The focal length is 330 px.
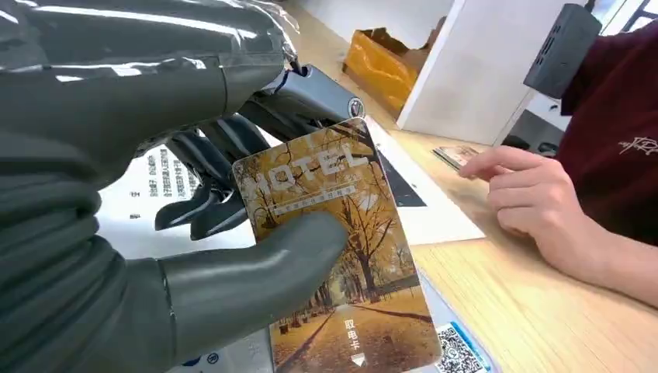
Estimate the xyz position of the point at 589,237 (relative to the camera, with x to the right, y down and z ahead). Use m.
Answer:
(0.207, 0.040, 0.267)

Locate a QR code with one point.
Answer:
(457, 353)

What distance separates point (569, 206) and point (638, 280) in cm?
8.1

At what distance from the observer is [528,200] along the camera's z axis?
0.276 m

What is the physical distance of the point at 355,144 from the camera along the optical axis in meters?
0.126

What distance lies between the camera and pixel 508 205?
29.0cm

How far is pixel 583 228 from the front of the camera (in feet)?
0.876

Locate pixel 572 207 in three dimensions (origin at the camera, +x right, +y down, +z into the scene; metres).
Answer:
(0.192, 0.016, 0.266)

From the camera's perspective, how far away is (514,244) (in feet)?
0.943

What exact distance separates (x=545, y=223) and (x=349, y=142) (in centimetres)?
21.9

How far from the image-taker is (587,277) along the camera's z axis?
10.64 inches

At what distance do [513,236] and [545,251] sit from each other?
28mm

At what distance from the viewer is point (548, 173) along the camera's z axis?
0.896 feet

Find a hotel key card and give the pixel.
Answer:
[376,272]

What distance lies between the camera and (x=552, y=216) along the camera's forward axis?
10.33 inches
